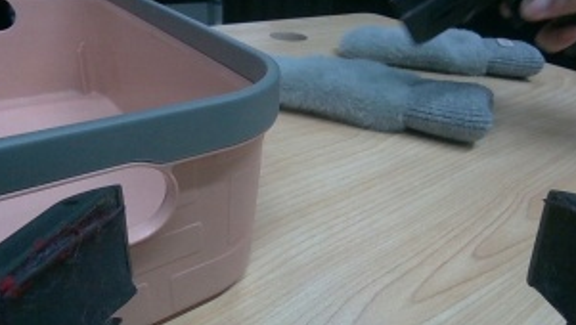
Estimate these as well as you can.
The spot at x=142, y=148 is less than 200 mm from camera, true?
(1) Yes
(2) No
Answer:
1
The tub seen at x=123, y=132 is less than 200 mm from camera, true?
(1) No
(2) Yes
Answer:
2
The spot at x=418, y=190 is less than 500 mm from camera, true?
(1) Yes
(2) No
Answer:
1
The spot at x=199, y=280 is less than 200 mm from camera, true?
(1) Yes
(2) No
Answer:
1
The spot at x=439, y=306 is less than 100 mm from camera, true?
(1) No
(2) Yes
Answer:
1
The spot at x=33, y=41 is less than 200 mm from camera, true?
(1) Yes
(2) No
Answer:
2
